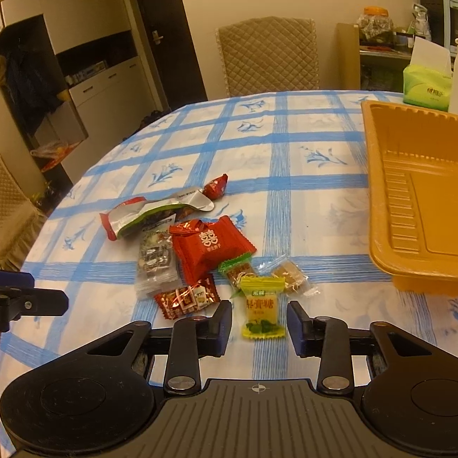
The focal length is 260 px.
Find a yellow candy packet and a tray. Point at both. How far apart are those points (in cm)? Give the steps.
Yellow candy packet: pixel (261, 291), depth ~ 18.4 cm
Tray: pixel (455, 196), depth ~ 24.2 cm
Offset in the image plane ~ 24.5 cm
Depth offset = 24.2 - 18.4 = 5.8 cm
Distance = sqrt(offset in the image plane**2 + depth offset**2) = sqrt(24.5**2 + 5.8**2) = 25.2 cm
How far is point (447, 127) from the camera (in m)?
0.261
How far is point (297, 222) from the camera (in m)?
0.254
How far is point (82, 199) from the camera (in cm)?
37.5
